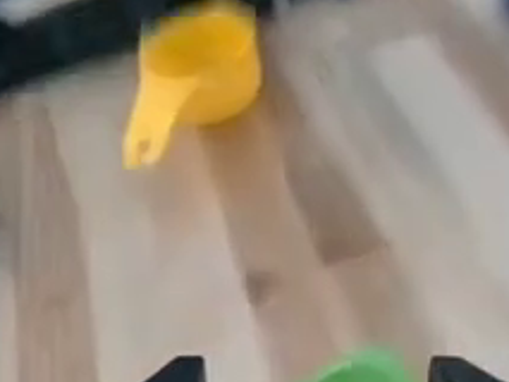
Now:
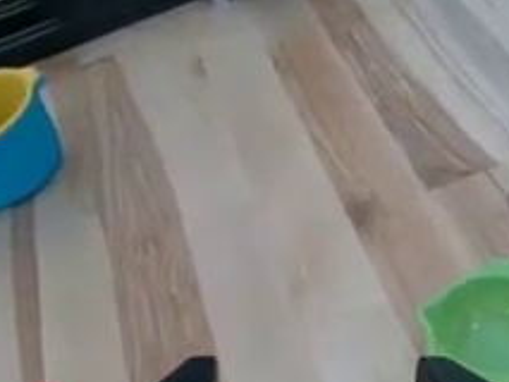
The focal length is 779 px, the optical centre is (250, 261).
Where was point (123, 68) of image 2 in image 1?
[54, 123]
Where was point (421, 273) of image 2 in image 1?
[303, 354]
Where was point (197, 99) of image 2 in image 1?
[119, 158]
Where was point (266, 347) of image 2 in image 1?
out of view
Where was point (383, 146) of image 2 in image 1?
[287, 220]
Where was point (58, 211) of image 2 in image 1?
out of view
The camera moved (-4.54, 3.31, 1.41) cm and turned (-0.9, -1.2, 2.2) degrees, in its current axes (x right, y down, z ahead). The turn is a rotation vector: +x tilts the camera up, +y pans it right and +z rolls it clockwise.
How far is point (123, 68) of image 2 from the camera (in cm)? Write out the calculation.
Same point in image 1: (54, 123)
Lens distortion: small
Without the rotation = (54, 123) rotated by (0.9, 1.2, -2.2) degrees = (65, 118)
Disparity in x = 65 − 123 = -58 px
Pixels from centre = 65 − 250 = -185 px
Depth = (focal length × move right − pixels from centre × move ahead) ÷ disparity = (779 × (-4.54) − (-185) × 1.41) ÷ (-58) = (-3536.66 − (-260.85)) ÷ (-58) = -3275.81 ÷ (-58) = 56.5 cm
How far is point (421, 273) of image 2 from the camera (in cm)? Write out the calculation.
Same point in image 1: (303, 354)
Lens distortion: small
Without the rotation = (303, 354) rotated by (0.9, 1.2, -2.2) degrees = (323, 339)
Disparity in x = 323 − 421 = -98 px
Pixels from centre = 323 − 250 = 73 px
Depth = (focal length × move right − pixels from centre × move ahead) ÷ disparity = (779 × (-4.54) − 73 × 1.41) ÷ (-98) = (-3536.66 − 102.93) ÷ (-98) = -3639.59 ÷ (-98) = 37.1 cm
